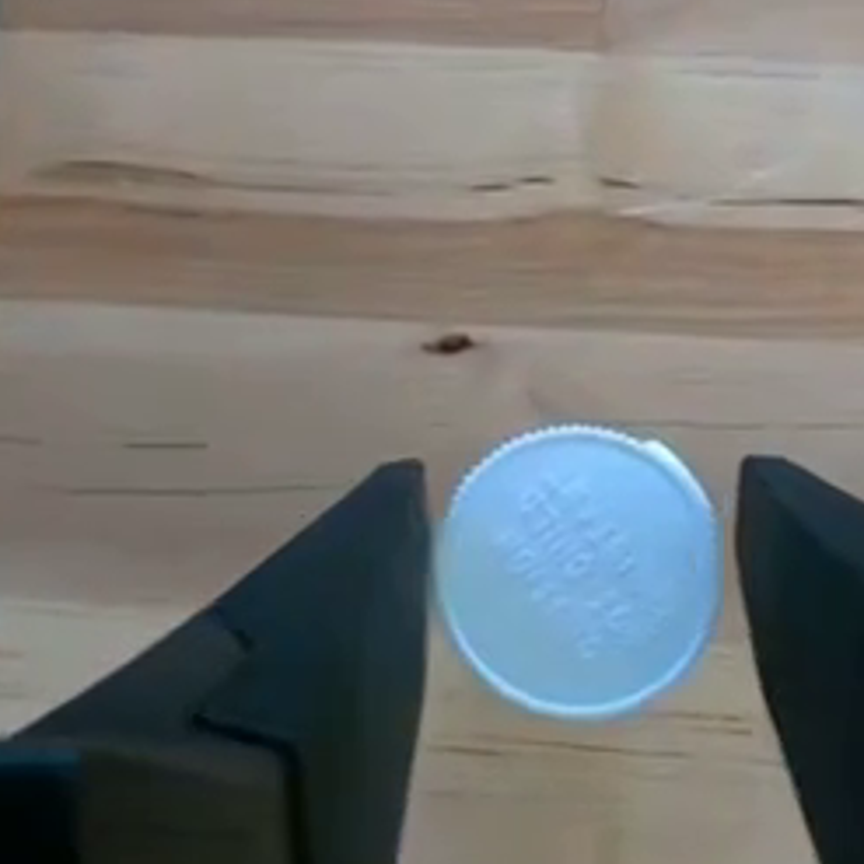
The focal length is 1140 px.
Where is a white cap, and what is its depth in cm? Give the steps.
Position in the image: (578, 564)
Edge pixels: (578, 428), (578, 718)
Apparent size = 718 - 428 = 290 px
Real size: about 2.5 cm
Distance from the camera = focal length * real size / apparent size = 1140 * 2.5 / 290 = 9.8 cm
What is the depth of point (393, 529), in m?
0.088
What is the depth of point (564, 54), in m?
0.181
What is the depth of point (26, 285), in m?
0.176
